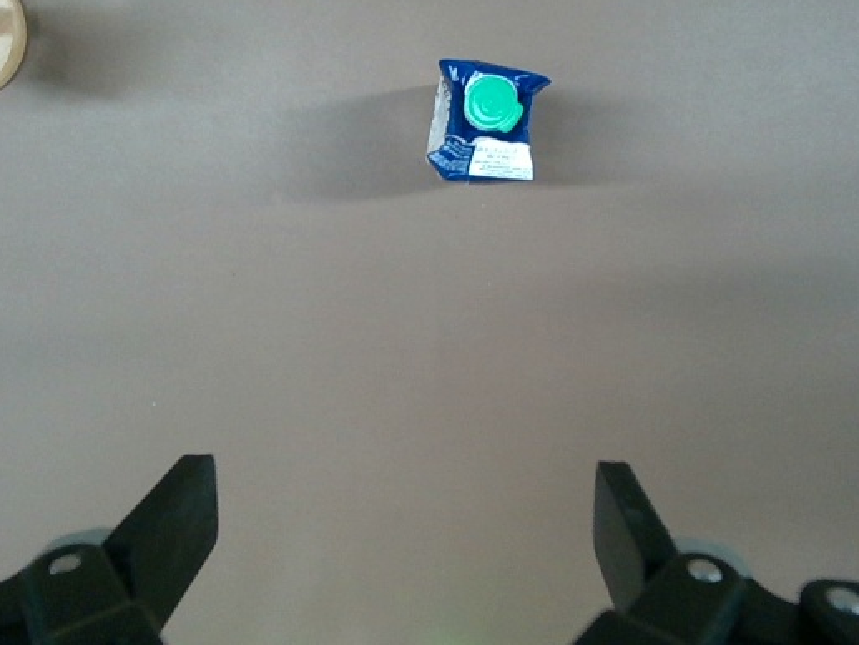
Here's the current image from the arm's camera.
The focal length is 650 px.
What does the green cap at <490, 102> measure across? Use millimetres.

approx. 34 mm

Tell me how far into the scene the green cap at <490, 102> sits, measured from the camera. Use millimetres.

approx. 380 mm

